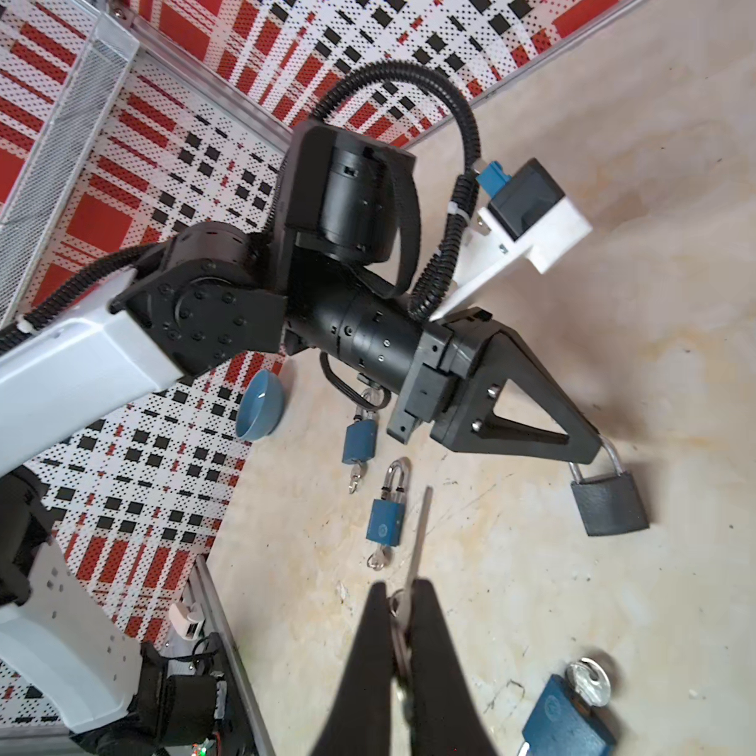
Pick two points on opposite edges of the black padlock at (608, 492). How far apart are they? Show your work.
Actual size: about 3.3 cm
Edge pixels: (576, 504), (636, 483)
Apparent size = sqrt((636 - 576)^2 + (504 - 483)^2) = 64 px
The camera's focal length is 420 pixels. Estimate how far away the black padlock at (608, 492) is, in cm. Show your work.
Depth = focal length * actual size / apparent size = 420 * 3.3 / 64 = 21.7 cm
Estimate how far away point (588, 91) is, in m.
0.38
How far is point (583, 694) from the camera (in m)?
0.21
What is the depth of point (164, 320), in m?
0.22
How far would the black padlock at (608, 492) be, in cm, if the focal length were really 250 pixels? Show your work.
Depth = focal length * actual size / apparent size = 250 * 3.3 / 64 = 12.9 cm
